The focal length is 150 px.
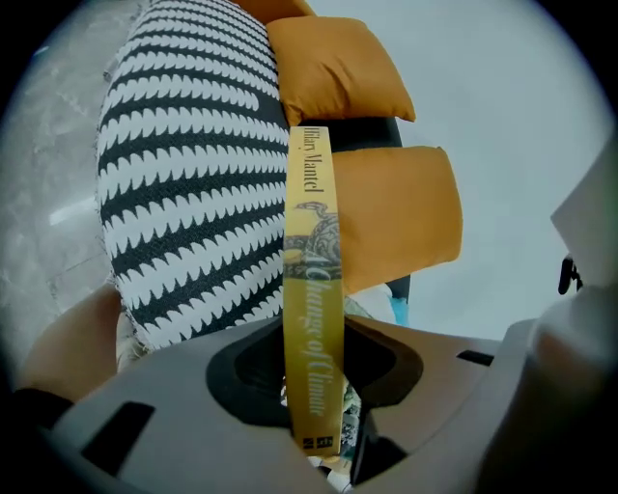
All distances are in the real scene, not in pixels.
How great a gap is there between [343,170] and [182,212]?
292 mm

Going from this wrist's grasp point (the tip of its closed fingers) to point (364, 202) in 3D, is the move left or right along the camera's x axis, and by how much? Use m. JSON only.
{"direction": "right", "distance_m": 0.107}

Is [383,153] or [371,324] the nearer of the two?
[371,324]

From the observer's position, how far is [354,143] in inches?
15.38

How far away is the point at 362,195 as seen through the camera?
0.289 metres

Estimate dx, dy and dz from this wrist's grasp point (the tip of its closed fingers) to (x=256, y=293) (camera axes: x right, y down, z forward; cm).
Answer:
(-9.7, 2.6, 11.8)

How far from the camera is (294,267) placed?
0.275 feet

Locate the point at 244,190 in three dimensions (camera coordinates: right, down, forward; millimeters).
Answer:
(-105, -89, 214)

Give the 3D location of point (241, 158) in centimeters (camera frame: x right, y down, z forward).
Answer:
(-10.9, -14.0, 20.1)

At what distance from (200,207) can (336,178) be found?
0.250m

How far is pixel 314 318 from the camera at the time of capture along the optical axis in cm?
7.7

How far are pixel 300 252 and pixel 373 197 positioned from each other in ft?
0.889

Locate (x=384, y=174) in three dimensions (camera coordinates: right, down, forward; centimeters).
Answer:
(16.7, -16.1, 28.5)

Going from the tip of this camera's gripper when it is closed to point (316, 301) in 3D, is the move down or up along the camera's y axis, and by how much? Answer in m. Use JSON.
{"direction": "up", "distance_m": 0.022}

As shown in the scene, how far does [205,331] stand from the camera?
6.00 inches

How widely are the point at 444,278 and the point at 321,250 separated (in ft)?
2.222

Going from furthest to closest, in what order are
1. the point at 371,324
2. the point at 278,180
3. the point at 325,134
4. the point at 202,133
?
the point at 278,180 → the point at 202,133 → the point at 325,134 → the point at 371,324

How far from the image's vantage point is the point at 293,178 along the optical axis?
0.320 feet

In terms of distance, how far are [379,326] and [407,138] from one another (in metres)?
0.595

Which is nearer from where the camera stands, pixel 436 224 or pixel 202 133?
pixel 202 133

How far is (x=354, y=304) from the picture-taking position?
0.365 metres

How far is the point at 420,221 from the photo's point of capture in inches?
12.01

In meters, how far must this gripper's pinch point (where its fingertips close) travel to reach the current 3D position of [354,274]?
0.238

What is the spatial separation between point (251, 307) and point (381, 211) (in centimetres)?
31.7

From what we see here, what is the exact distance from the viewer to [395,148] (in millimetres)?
306

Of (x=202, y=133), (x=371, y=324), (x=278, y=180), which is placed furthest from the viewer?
(x=278, y=180)

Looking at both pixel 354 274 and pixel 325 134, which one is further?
pixel 354 274
